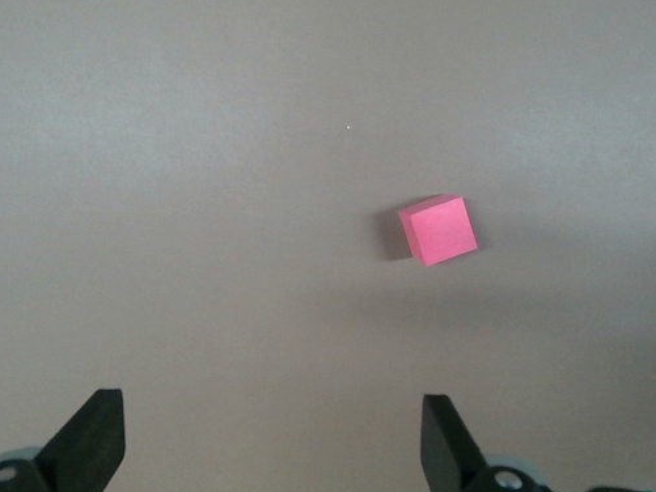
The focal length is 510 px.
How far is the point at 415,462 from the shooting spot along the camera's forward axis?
0.650 m

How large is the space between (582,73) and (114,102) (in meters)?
0.539

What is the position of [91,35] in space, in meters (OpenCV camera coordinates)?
(-0.267, -0.236, 0.548)

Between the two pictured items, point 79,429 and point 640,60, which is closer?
point 79,429

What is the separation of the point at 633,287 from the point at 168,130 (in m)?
0.589

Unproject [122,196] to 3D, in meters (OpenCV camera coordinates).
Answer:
(-0.239, -0.057, 0.577)

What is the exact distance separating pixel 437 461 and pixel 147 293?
1.704 feet

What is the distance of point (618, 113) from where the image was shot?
1.973ft

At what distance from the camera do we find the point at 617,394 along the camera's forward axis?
654 mm

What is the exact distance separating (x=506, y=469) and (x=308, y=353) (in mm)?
519

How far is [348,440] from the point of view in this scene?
0.640 metres

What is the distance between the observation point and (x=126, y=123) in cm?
56.5

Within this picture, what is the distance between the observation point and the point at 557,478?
66.6 cm

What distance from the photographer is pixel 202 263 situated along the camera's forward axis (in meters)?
0.595

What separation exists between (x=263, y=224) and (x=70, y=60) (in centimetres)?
28.6

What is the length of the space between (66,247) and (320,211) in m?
0.301

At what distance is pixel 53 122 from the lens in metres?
0.559

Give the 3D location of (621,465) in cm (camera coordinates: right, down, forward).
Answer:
(37.3, 28.0, 66.9)

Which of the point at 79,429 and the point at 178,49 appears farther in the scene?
the point at 178,49

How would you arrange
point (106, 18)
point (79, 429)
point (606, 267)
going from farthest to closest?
1. point (606, 267)
2. point (106, 18)
3. point (79, 429)

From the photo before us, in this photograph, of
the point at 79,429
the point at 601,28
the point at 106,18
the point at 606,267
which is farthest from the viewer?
the point at 606,267

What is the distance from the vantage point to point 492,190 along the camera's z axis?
60.5cm
